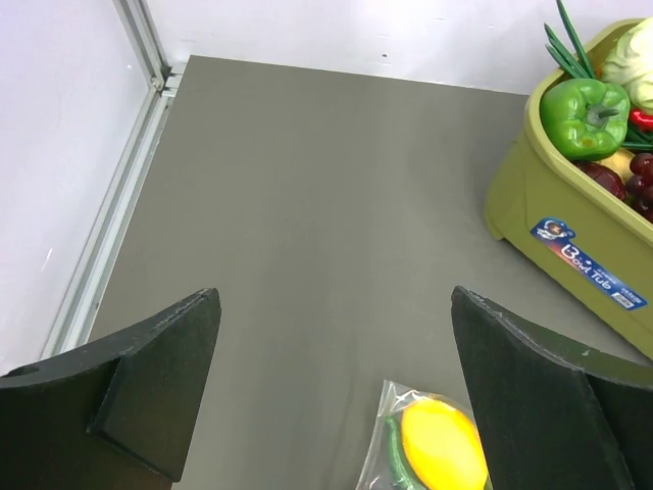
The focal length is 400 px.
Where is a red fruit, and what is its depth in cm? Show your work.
Location: (599, 174)
Endpoints: (588, 163), (626, 193)
Size in the image = √((626 - 588)² + (193 - 163)²) = 48 px
Physical size ≈ 4.1 cm
Distance from the camera = focal length × physical size / size in the image = 400 × 4.1 / 48 = 34.2 cm
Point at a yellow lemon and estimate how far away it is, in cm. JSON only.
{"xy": [441, 441], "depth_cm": 33.7}
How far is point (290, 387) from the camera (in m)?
0.399
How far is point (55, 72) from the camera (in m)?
0.413
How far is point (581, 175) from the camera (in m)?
0.329
